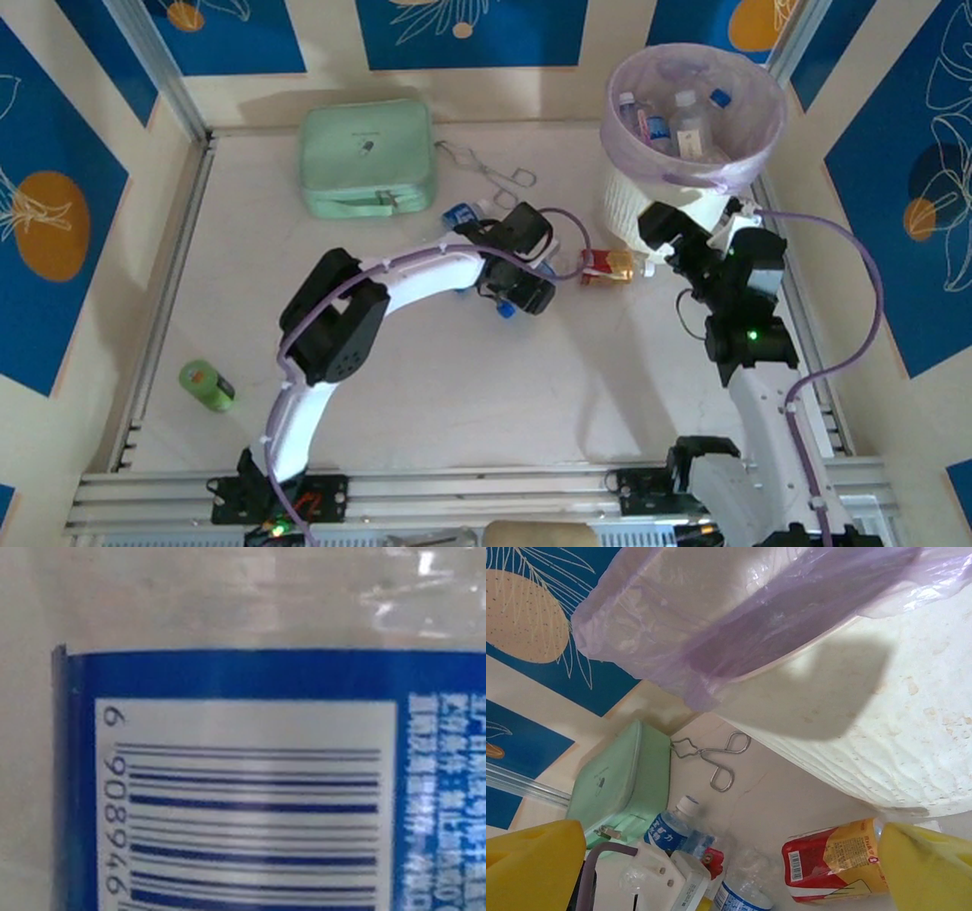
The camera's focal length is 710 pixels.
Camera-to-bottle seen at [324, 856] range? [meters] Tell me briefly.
Close to 0.051 m.
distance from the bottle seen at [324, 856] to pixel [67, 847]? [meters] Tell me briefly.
I get 0.025 m.
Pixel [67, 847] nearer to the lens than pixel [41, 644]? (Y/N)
Y
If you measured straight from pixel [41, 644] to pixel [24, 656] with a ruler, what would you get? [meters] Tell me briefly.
I get 0.003 m.
